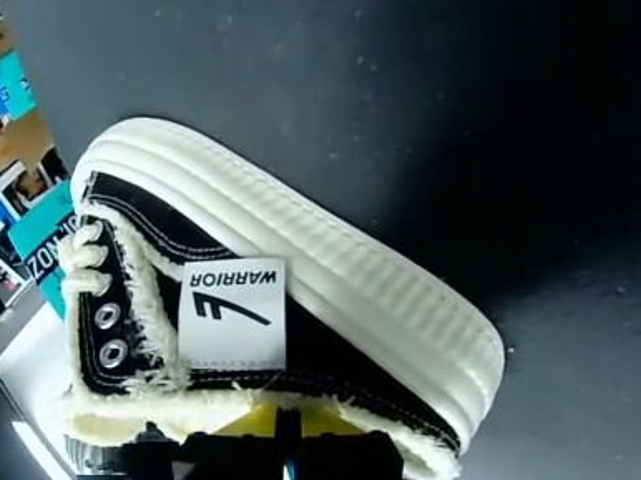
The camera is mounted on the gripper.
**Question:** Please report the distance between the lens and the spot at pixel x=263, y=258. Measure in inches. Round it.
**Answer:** The depth is 5 inches.

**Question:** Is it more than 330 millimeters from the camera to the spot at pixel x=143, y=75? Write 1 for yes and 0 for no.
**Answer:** 0

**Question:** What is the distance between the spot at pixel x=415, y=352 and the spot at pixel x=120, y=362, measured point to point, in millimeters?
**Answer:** About 97 millimeters.

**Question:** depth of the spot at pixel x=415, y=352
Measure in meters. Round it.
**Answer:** It's about 0.10 meters away.

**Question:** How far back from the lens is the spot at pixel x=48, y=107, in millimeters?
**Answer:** 284 millimeters.

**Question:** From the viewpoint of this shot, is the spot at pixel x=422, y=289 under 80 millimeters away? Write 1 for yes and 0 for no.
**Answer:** 0

